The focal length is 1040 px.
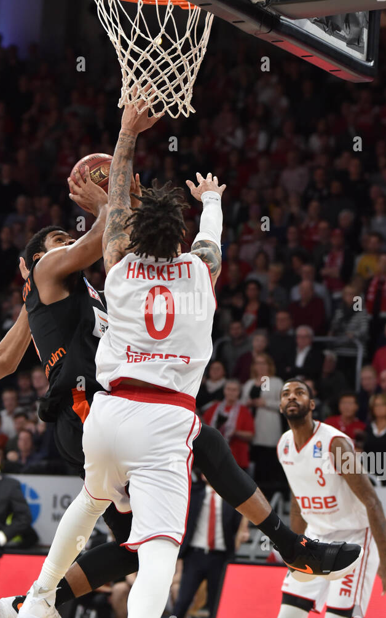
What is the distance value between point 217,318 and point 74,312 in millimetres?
7569

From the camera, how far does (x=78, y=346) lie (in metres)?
5.63

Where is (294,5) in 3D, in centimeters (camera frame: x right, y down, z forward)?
(53, -160, 555)

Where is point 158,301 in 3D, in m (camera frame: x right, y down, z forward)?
(-0.16, -0.04, 4.79)

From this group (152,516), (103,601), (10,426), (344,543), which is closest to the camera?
(152,516)

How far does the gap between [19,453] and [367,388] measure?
404 cm

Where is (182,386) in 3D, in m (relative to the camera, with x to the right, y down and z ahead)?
(-0.05, 0.36, 4.85)

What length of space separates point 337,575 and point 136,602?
1.52 meters

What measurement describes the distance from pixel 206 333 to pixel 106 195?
112 cm

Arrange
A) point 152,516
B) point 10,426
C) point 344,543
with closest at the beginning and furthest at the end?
point 152,516 < point 344,543 < point 10,426

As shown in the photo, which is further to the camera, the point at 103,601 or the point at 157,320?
the point at 103,601

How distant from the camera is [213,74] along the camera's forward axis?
16.6m

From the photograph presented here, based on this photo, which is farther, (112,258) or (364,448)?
(364,448)

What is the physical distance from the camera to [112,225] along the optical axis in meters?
5.14

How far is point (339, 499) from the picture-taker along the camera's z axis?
7729 mm

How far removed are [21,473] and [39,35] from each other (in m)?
11.0

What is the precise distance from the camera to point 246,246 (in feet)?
45.0

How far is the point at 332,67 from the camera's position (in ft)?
20.4

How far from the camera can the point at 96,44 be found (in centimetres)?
1880

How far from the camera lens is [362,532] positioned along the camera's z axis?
780 centimetres

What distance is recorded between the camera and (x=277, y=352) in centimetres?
1191

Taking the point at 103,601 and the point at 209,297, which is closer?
the point at 209,297

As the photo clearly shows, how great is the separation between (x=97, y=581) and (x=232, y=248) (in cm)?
857
